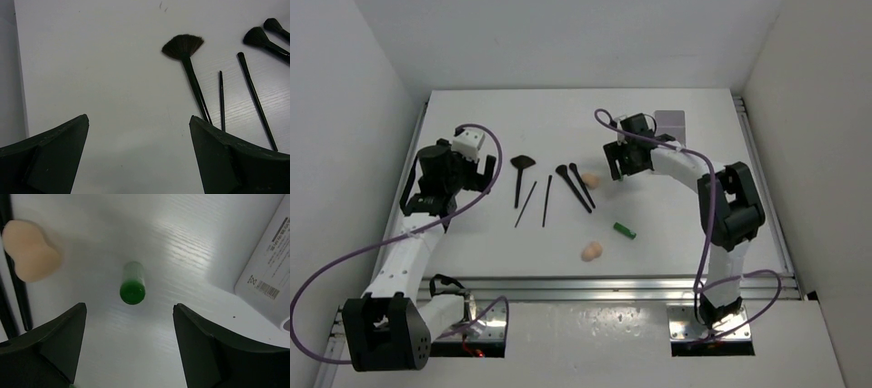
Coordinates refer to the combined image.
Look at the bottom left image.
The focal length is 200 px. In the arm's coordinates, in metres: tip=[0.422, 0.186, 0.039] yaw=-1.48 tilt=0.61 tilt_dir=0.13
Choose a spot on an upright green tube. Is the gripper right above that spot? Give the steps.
Upright green tube: pixel (132, 283)
Spot straight below the gripper: (131, 286)
Gap right in the picture: about 0.003 m
Gap up in the picture: about 0.021 m
Picture right, in the arm's axes = (cos(yaw), sin(yaw)) = (cos(-1.48), sin(-1.48)) = (0.091, -0.996)
Picture up, in the arm's axes = (-sin(yaw), cos(yaw)) = (0.996, 0.091)
Move = gap right * picture right + gap up * picture up = 0.003 * (0.091, -0.996) + 0.021 * (0.996, 0.091) = (0.021, -0.001) m
New position = tip + move = (0.422, 0.186) + (0.021, -0.001) = (0.443, 0.185) m
Length of the move = sqrt(0.021^2 + (-0.001)^2) = 0.021 m
Lined up (within 0.02 m)? 0.021 >= 0.02, so no
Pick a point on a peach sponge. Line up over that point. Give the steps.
Peach sponge: pixel (30, 251)
Spot straight below the gripper: (131, 286)
Gap right in the picture: about -0.084 m
Gap up in the picture: about 0.039 m
Picture right, in the arm's axes = (cos(yaw), sin(yaw)) = (cos(-1.48), sin(-1.48)) = (0.091, -0.996)
Picture up, in the arm's axes = (-sin(yaw), cos(yaw)) = (0.996, 0.091)
Move = gap right * picture right + gap up * picture up = -0.084 * (0.091, -0.996) + 0.039 * (0.996, 0.091) = (0.031, 0.087) m
New position = tip + move = (0.422, 0.186) + (0.031, 0.087) = (0.453, 0.273) m
Length of the move = sqrt(0.031^2 + 0.087^2) = 0.092 m
Lined up before the move (within 0.02 m)? 0.092 >= 0.02, so no
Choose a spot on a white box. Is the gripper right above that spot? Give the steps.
White box: pixel (270, 250)
Spot straight below the gripper: (131, 286)
Gap right in the picture: about 0.122 m
Gap up in the picture: about 0.038 m
Picture right, in the arm's axes = (cos(yaw), sin(yaw)) = (cos(-1.48), sin(-1.48)) = (0.091, -0.996)
Picture up, in the arm's axes = (-sin(yaw), cos(yaw)) = (0.996, 0.091)
Move = gap right * picture right + gap up * picture up = 0.122 * (0.091, -0.996) + 0.038 * (0.996, 0.091) = (0.049, -0.118) m
New position = tip + move = (0.422, 0.186) + (0.049, -0.118) = (0.471, 0.068) m
Length of the move = sqrt(0.049^2 + (-0.118)^2) = 0.128 m
Lined up (within 0.02 m)? 0.128 >= 0.02, so no
